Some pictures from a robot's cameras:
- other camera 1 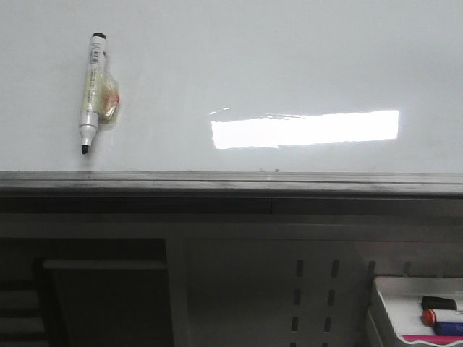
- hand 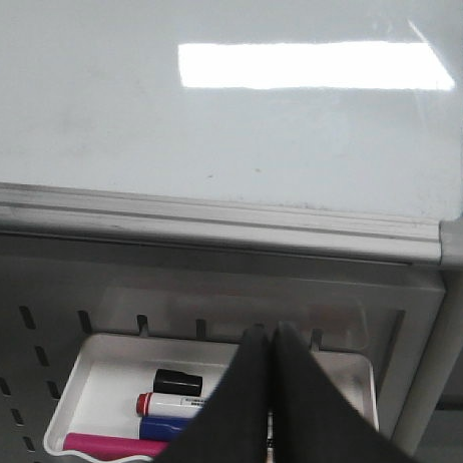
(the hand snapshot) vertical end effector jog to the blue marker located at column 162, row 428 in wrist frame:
down by 0.15 m
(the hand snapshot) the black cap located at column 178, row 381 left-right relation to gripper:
left
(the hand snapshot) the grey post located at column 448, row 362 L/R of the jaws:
right
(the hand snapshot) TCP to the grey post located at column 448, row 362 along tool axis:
0.17 m
